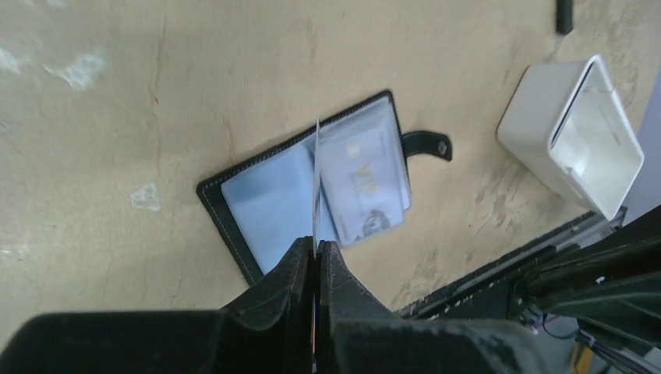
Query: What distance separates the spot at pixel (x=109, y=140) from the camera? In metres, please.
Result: 0.173 m.
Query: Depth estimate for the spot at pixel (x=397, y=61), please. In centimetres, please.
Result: 25.7 cm.
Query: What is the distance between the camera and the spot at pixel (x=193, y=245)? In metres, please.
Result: 0.215 m.
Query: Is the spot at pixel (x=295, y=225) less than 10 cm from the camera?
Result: No.
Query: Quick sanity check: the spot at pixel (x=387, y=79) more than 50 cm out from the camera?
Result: No.
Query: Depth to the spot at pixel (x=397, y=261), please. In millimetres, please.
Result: 335 mm.
